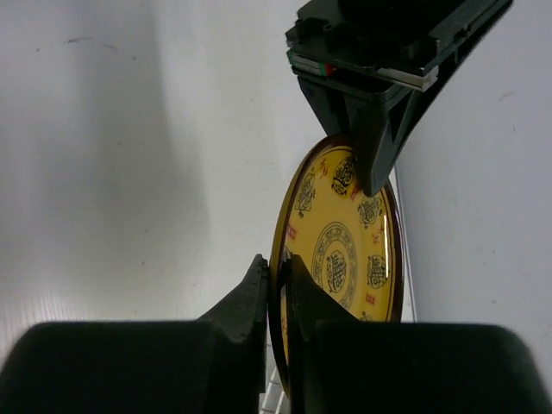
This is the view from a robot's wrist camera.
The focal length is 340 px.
Relative to the gripper, how far over to the left or right is the yellow plate at (x=341, y=230)?
right: 3.7cm

